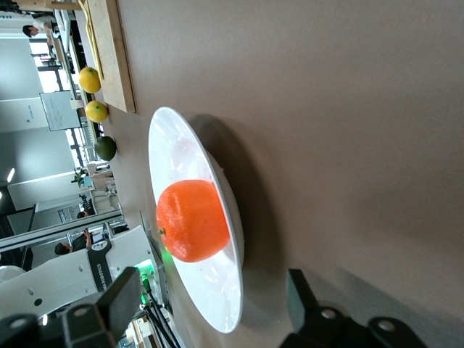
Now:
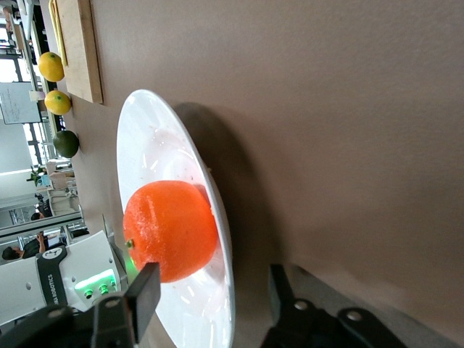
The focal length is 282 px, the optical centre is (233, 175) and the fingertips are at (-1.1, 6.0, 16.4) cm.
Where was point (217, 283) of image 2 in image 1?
[234, 263]
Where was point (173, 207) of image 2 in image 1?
[194, 201]
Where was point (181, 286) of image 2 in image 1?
[205, 266]
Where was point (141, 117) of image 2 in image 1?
[166, 127]
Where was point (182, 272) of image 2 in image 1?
[203, 254]
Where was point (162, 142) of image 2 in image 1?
[184, 147]
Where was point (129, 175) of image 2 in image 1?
[160, 175]
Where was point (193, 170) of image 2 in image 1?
[209, 170]
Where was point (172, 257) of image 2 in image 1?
[194, 241]
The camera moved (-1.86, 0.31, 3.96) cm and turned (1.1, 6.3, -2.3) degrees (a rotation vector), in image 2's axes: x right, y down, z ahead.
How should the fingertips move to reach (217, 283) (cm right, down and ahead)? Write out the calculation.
Match in image 1: (234, 263)
Lens distortion: small
With the camera's turn undone = (234, 263) rotated by (-1.1, -6.3, 2.3) degrees = (199, 269)
Parallax in x = 199 − 217 = -18 px
Pixels from centre = 199 − 233 = -34 px
Depth = (focal length × move right − pixels from centre × move ahead) ÷ parallax = (282 × (-1.86) − (-34) × 3.96) ÷ (-18) = (-524.52 − (-134.64)) ÷ (-18) = -389.88 ÷ (-18) = 21.7 cm
Right of the camera = (x − centre x) × depth ÷ focal length = (217 − 233) × 21.7 ÷ 282 = -1.2 cm
Down from the camera = (y − centre y) × depth ÷ focal length = (283 − 175) × 21.7 ÷ 282 = 8.3 cm
From the fingertips = (right, down, depth) − fingertips = (-1.2, 8.3, 21.7) − (-1.1, 6.0, 16.4) = (-0.1, 2.3, 5.3) cm
If I closed now, would that point be between the fingertips? no
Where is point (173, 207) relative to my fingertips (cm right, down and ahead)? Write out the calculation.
Match in image 1: (194, 201)
Lens distortion: small, but there's too little parallax to triangulate reliably
Depth ≈ 17.9 cm
Right of the camera = (x − centre x) × depth ÷ focal length = (173 − 233) × 17.9 ÷ 282 = -3.8 cm
Down from the camera = (y − centre y) × depth ÷ focal length = (207 − 175) × 17.9 ÷ 282 = 2.0 cm
From the fingertips = (right, down, depth) − fingertips = (-3.8, 2.0, 17.9) − (-1.1, 6.0, 16.4) = (-2.7, -4.0, 1.5) cm
If I closed now, would that point be between the fingertips? no
